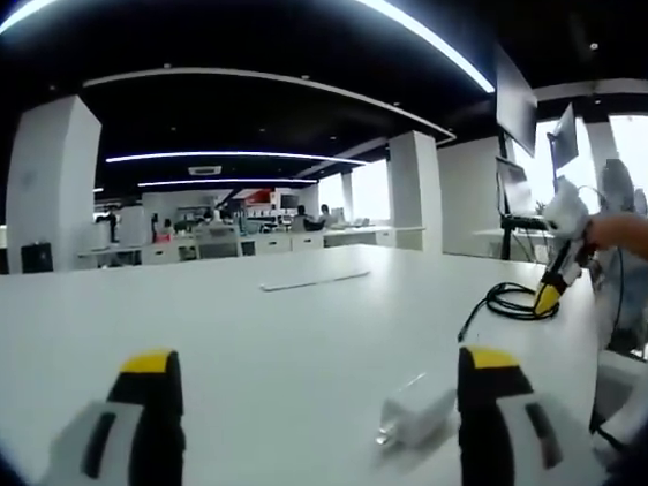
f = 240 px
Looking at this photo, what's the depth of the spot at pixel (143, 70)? around 1.55 meters
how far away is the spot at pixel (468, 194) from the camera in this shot around 4.59 meters
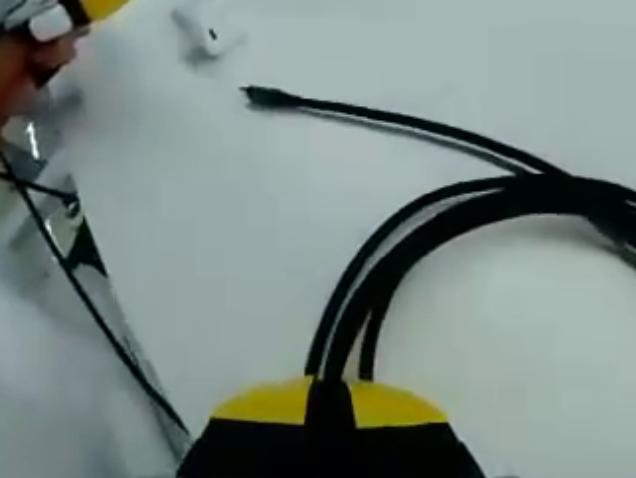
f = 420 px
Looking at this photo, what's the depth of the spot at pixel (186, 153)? around 0.22 meters
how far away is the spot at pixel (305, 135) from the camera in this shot around 0.19 meters
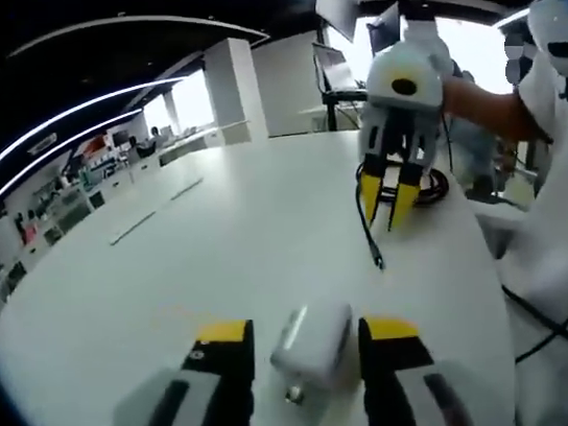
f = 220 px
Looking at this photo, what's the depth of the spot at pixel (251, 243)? around 0.26 meters
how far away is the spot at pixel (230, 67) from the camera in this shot around 3.75 meters
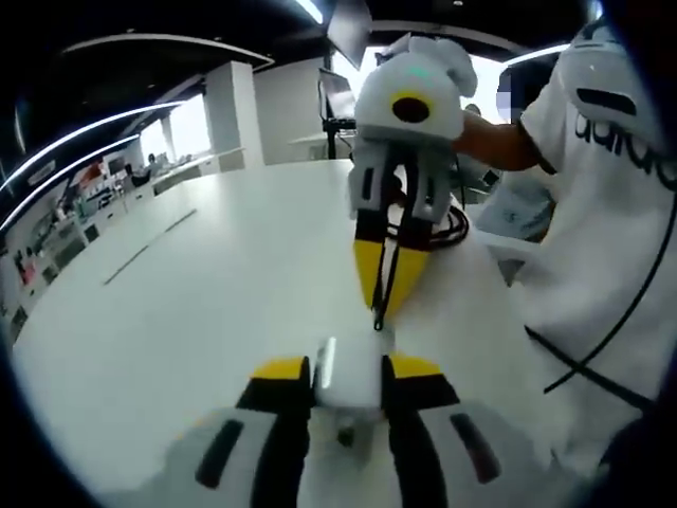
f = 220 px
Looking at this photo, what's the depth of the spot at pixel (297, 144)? around 2.06 meters
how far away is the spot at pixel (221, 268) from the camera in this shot around 0.24 meters
